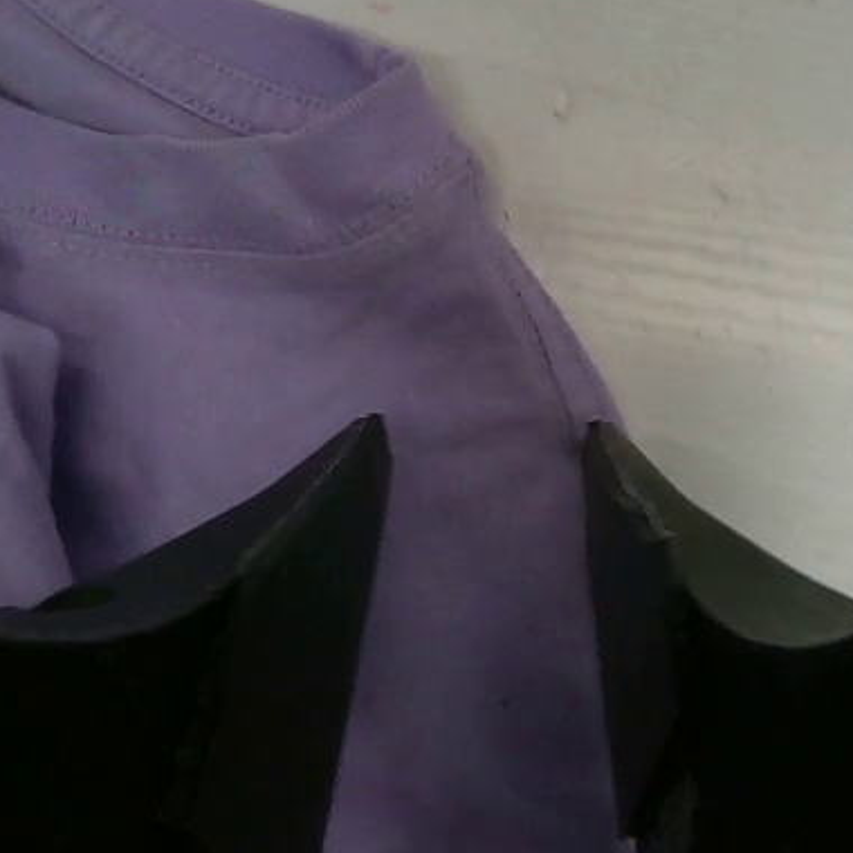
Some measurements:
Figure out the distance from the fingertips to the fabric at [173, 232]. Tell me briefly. My estimate: 0.065 meters.
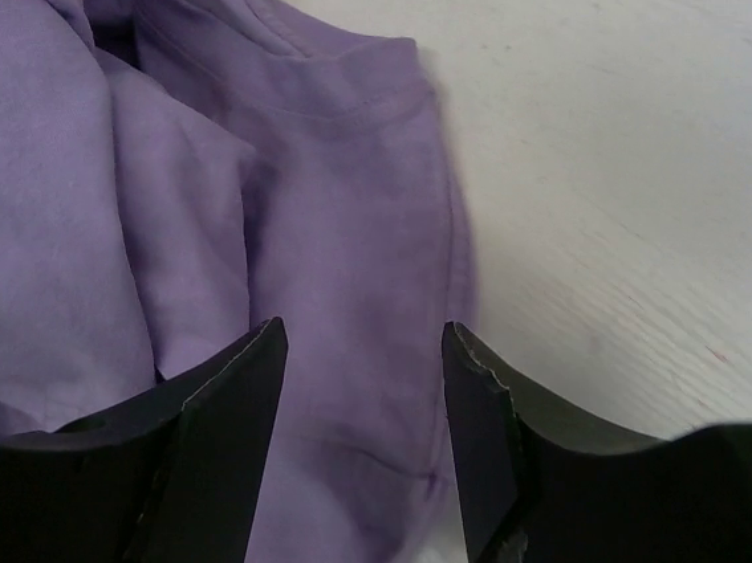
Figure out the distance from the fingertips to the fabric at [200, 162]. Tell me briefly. My estimate: 0.080 meters.
